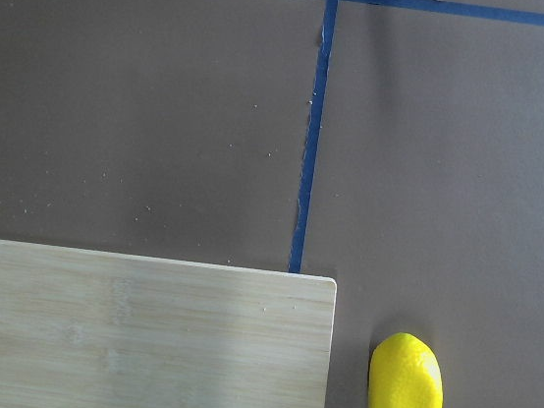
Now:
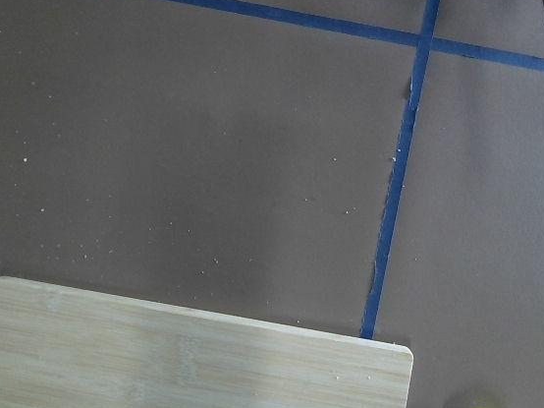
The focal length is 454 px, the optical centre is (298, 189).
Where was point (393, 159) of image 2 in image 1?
[310, 103]
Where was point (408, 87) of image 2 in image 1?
[320, 35]
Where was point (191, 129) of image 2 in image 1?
[120, 85]
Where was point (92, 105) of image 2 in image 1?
[28, 69]
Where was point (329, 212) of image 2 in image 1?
[252, 156]
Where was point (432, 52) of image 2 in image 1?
[340, 2]
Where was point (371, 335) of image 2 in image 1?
[299, 270]
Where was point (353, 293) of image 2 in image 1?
[278, 230]
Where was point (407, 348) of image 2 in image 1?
[331, 278]
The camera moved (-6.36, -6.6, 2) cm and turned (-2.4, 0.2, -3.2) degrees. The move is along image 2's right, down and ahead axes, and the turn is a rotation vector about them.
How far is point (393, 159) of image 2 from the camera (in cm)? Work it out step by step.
Match in image 1: (310, 103)
Lens distortion: small
Corrected for the turn = (310, 103) rotated by (2.4, -0.2, 3.2) degrees = (314, 84)
Disparity in x = 314 - 393 = -79 px
Pixels from centre = 314 - 298 = 16 px
Depth = (focal length × move right - pixels from centre × move ahead) / disparity = (454 × (-6.36) - 16 × 2) / (-79) = (-2887.44 - 32) / (-79) = -2919.44 / (-79) = 37.0 cm
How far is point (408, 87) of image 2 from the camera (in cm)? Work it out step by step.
Match in image 1: (320, 35)
Lens distortion: small
Corrected for the turn = (320, 35) rotated by (2.4, -0.2, 3.2) degrees = (328, 15)
Disparity in x = 328 - 408 = -80 px
Pixels from centre = 328 - 298 = 30 px
Depth = (focal length × move right - pixels from centre × move ahead) / disparity = (454 × (-6.36) - 30 × 2) / (-80) = (-2887.44 - 60) / (-80) = -2947.44 / (-80) = 36.8 cm
